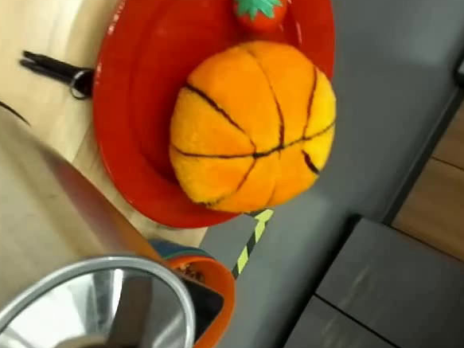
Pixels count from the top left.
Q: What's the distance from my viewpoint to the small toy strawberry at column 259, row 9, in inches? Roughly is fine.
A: 18 inches.
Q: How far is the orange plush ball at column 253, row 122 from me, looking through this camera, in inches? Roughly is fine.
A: The camera is 17 inches from the orange plush ball at column 253, row 122.
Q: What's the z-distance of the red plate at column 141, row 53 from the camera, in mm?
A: About 453 millimeters.
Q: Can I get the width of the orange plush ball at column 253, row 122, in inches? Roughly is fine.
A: Roughly 5 inches.
